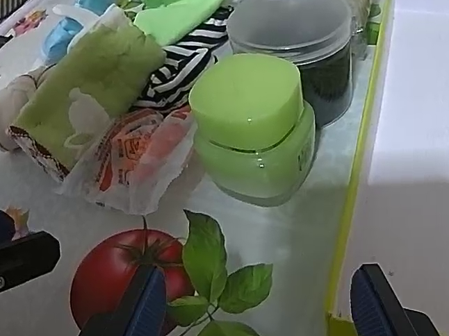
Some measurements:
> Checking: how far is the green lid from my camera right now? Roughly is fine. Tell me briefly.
Depth: 182 millimeters.
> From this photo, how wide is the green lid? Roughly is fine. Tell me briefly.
Just about 50 millimeters.
